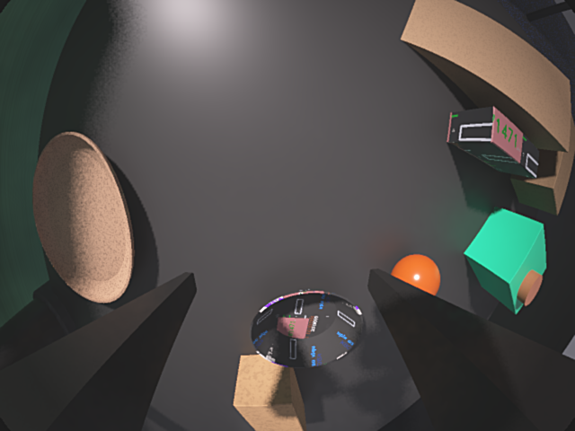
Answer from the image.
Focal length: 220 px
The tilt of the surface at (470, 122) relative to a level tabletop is 90°.
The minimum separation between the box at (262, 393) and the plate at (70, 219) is 4.8 in.
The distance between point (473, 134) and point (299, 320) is 7.6 in.
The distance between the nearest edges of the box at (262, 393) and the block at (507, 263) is 7.5 in.
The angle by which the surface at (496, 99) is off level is 90°.
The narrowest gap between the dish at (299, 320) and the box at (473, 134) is 5.4 in.
